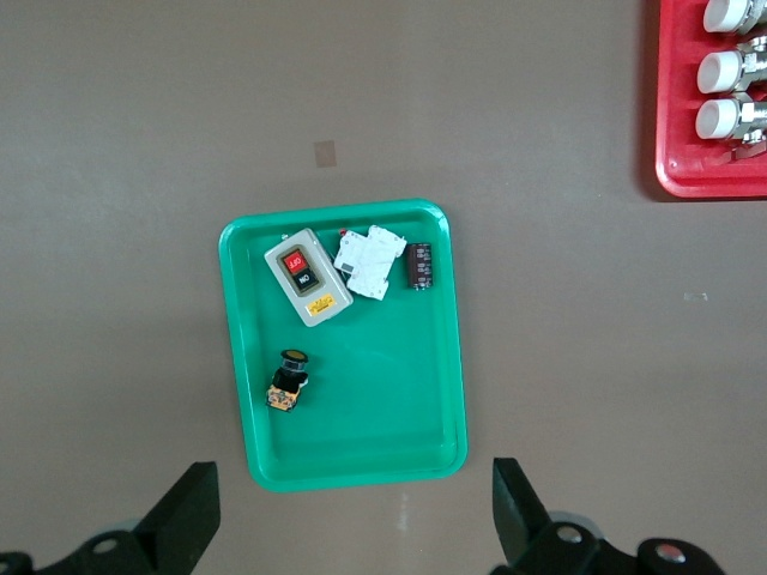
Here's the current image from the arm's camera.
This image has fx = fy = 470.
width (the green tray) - 0.262 m
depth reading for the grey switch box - 0.503 m
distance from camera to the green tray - 0.574 m
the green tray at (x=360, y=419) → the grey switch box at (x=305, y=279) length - 0.193 m
